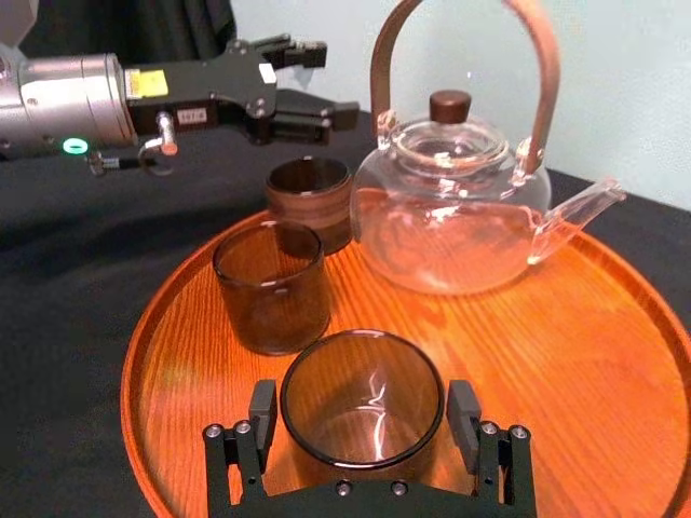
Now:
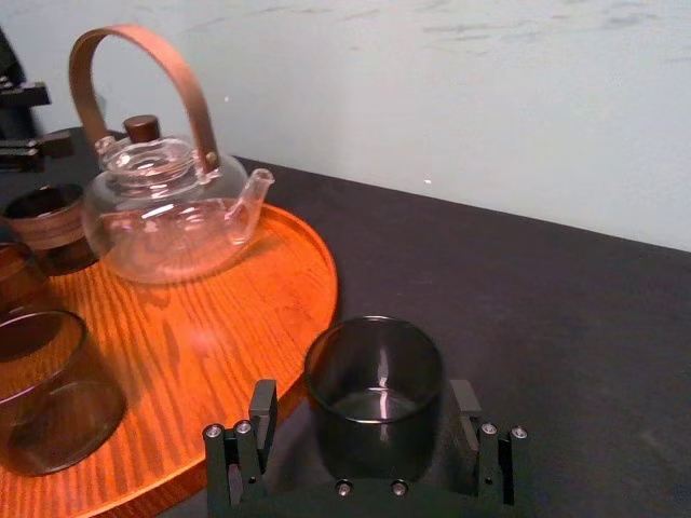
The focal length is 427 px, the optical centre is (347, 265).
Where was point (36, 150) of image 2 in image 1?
[330, 121]
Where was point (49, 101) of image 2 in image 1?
[323, 65]
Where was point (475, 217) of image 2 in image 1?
out of view
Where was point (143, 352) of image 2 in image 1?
hidden
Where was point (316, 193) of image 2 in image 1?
hidden
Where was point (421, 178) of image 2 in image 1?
out of view
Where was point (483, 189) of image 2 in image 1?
out of view
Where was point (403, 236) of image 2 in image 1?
out of view
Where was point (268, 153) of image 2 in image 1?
hidden
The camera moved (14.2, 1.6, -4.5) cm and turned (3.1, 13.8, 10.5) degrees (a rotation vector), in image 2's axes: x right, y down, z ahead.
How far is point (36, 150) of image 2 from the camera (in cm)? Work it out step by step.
Match in image 1: (330, 121)
Lens distortion: small
Corrected for the turn = (330, 121) rotated by (-3.1, -13.8, -10.5) degrees = (200, 155)
Disparity in x = 200 − 36 = 164 px
Pixels from centre = 200 − 347 = -147 px
Depth = (focal length × move right − pixels from centre × move ahead) ÷ disparity = (427 × 14.2 − (-147) × (-4.5)) ÷ 164 = (6063.4 − 661.5) ÷ 164 = 5401.9 ÷ 164 = 32.9 cm
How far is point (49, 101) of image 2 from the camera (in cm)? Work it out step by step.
Match in image 1: (323, 65)
Lens distortion: small
Corrected for the turn = (323, 65) rotated by (-3.1, -13.8, -10.5) degrees = (183, 100)
Disparity in x = 183 − 49 = 134 px
Pixels from centre = 183 − 347 = -164 px
Depth = (focal length × move right − pixels from centre × move ahead) ÷ disparity = (427 × 14.2 − (-164) × (-4.5)) ÷ 134 = (6063.4 − 738) ÷ 134 = 5325.4 ÷ 134 = 39.7 cm
